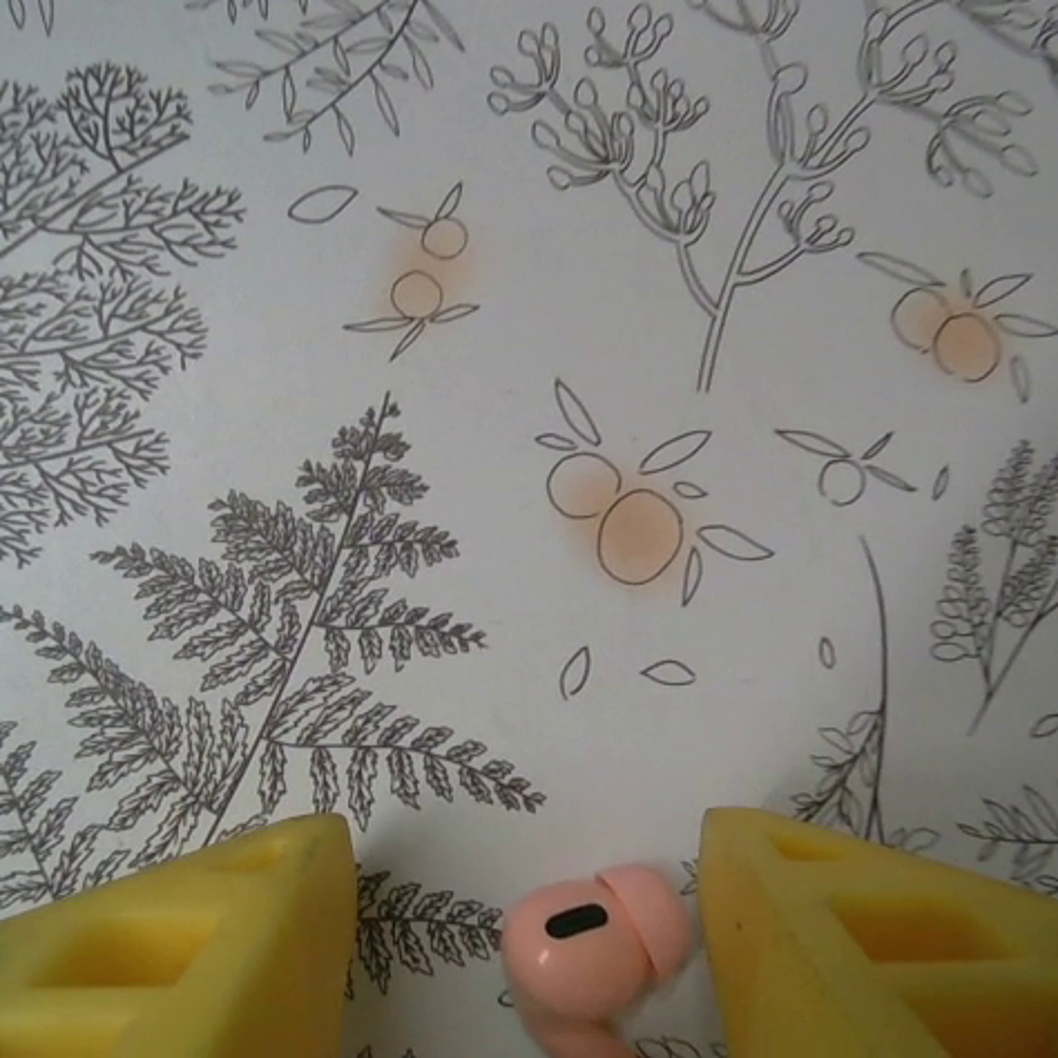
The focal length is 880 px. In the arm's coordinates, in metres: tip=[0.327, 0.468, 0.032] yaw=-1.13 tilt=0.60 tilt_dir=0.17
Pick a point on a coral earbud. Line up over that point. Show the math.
Coral earbud: at (594, 945)
Where the gripper would land: (506, 826)
Offset right in the picture ≈ 0.009 m
Offset up in the picture ≈ -0.012 m
Picture right, in the arm's axes = (cos(yaw), sin(yaw)) = (cos(-1.13), sin(-1.13)) = (0.427, -0.904)
Picture up, in the arm's axes = (-sin(yaw), cos(yaw)) = (0.904, 0.427)
Move = offset right · picture right + offset up · picture up = 0.009 · (0.427, -0.904) + (-0.012) · (0.904, 0.427) = (-0.007, -0.013) m
Target = tip + move = (0.327, 0.468) + (-0.007, -0.013) = (0.320, 0.455) m
Distance to move = √((-0.007)² + (-0.013)²) = 0.015 m
Lined up before moving (within 0.02 m)? 0.015 < 0.02, so yes
